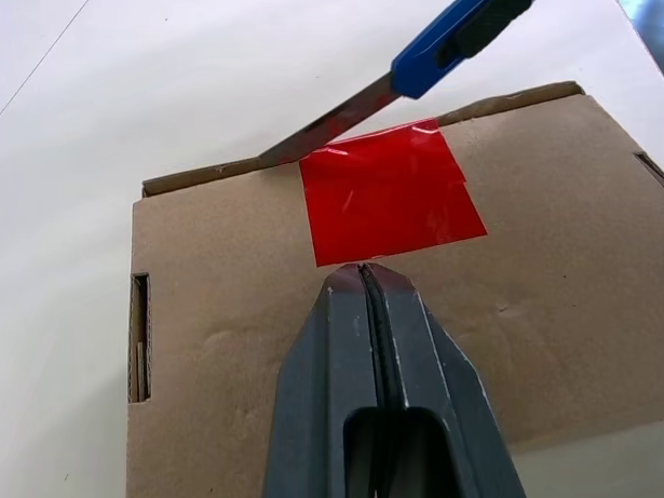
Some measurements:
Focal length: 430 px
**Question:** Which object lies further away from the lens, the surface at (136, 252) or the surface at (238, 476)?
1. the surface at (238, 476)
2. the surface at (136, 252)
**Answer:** 2.

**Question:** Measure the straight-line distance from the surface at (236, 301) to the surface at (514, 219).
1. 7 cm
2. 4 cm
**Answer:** 1.

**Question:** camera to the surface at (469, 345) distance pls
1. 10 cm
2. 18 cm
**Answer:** 1.

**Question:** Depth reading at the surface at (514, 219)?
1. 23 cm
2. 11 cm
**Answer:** 2.

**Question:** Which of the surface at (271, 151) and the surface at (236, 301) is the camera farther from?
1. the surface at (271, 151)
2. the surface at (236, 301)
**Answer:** 1.

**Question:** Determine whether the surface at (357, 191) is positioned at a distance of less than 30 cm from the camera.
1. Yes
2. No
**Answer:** 1.

